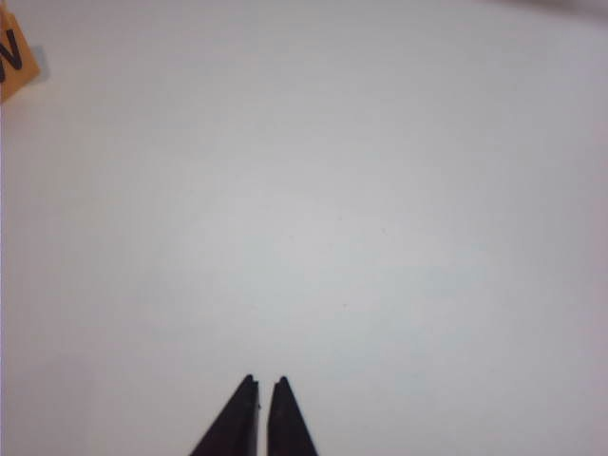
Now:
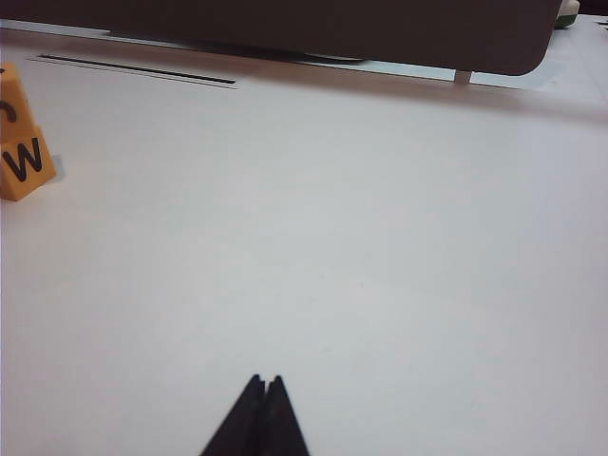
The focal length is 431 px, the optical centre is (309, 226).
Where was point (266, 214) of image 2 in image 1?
[277, 135]
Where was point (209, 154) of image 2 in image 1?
[211, 52]
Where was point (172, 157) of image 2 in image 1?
[169, 54]
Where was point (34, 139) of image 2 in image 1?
[9, 31]
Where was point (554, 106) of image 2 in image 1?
[605, 9]
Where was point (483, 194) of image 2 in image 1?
[517, 120]
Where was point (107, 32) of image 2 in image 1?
out of view
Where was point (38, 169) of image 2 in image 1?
[18, 67]
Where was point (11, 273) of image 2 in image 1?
[1, 196]
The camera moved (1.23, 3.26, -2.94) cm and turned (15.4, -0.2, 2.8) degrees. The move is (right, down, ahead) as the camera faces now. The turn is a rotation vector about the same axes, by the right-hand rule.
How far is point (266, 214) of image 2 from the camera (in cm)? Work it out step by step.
Match in image 1: (277, 135)
Lens distortion: small
With the camera's turn undone = (277, 135) rotated by (-15.4, 0.2, -2.8) degrees = (278, 254)
Disparity in y = 254 - 214 = 40 px
Pixels from centre = 254 - 226 = 28 px
Depth = (focal length * move down - pixels from centre * move ahead) / disparity = (431 * 3.26 - 28 * (-2.94)) / 40 = (1405.06 - (-82.32)) / 40 = 1487.38 / 40 = 37.2 cm
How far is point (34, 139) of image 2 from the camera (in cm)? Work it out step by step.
Match in image 1: (9, 31)
Lens distortion: small
With the camera's turn undone = (9, 31) rotated by (-15.4, 0.2, -2.8) degrees = (27, 172)
Disparity in y = 172 - 139 = 33 px
Pixels from centre = 172 - 226 = -54 px
Depth = (focal length * move down - pixels from centre * move ahead) / disparity = (431 * 3.26 - (-54) * (-2.94)) / 33 = (1405.06 - 158.76) / 33 = 1246.3 / 33 = 37.8 cm
